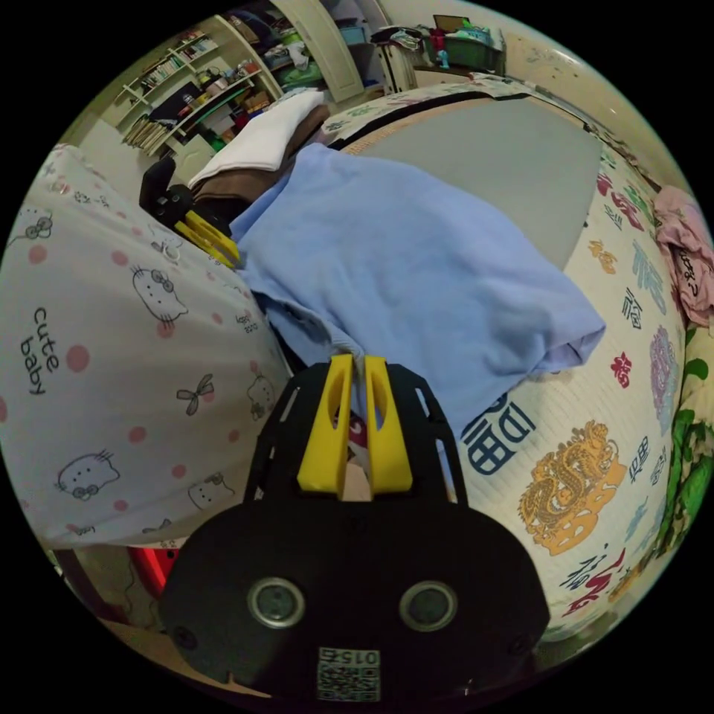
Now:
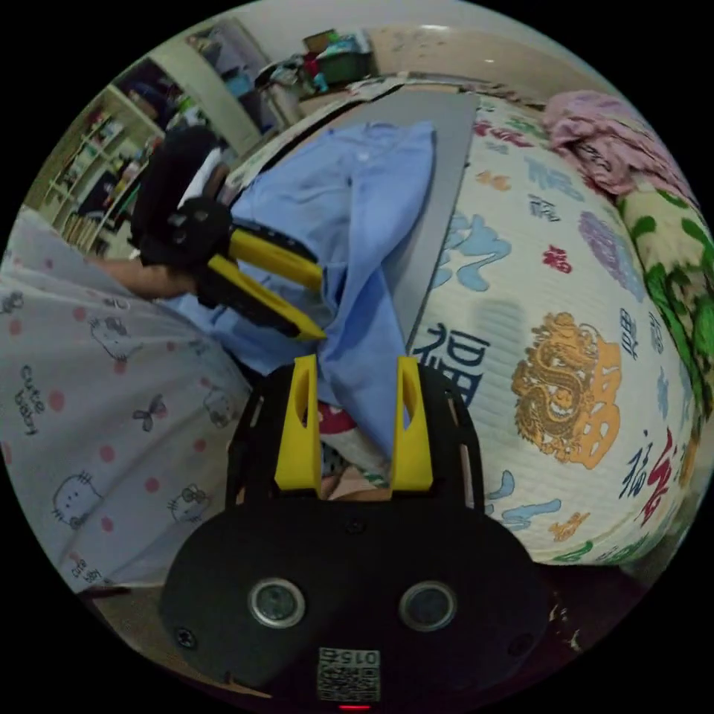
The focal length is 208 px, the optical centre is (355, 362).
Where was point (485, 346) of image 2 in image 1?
[530, 429]
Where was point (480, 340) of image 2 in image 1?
[529, 421]
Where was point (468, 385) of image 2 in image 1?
[501, 456]
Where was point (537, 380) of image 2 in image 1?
[554, 473]
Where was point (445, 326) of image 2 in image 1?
[508, 396]
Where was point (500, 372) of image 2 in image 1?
[530, 455]
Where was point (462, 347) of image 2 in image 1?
[512, 422]
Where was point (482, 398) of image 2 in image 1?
[506, 471]
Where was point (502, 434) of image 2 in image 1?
[504, 505]
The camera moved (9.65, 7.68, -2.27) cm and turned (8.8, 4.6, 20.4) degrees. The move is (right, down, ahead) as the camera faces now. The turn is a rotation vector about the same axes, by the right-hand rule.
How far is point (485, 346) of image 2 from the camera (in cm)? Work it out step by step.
Match in image 1: (530, 429)
Lens distortion: too large to triangulate
Depth by eye ~ 32.3 cm
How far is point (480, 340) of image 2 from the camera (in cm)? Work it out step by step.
Match in image 1: (529, 421)
Lens distortion: too large to triangulate
Depth by eye ~ 32.7 cm
